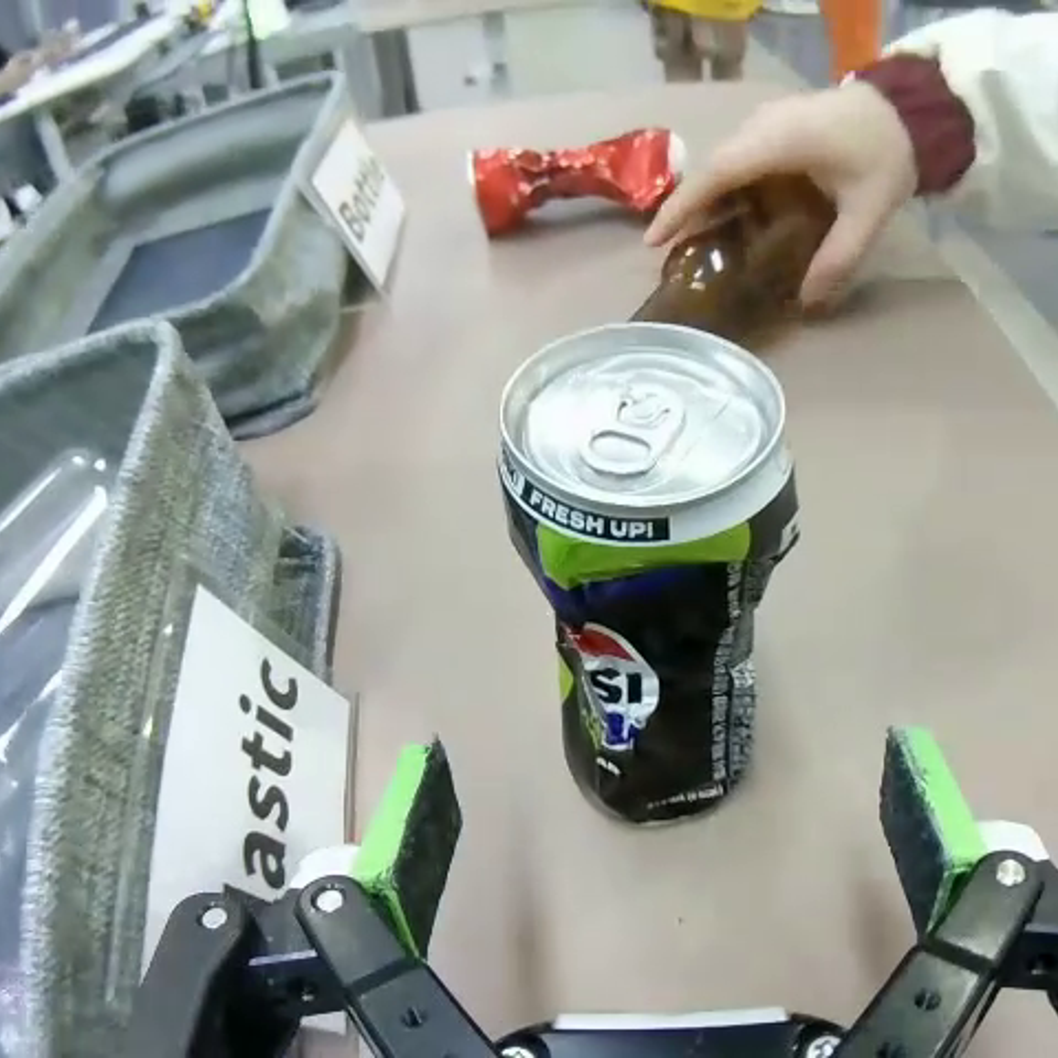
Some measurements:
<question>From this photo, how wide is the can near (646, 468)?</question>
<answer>0.049 m</answer>
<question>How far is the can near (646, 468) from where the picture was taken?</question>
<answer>0.139 m</answer>
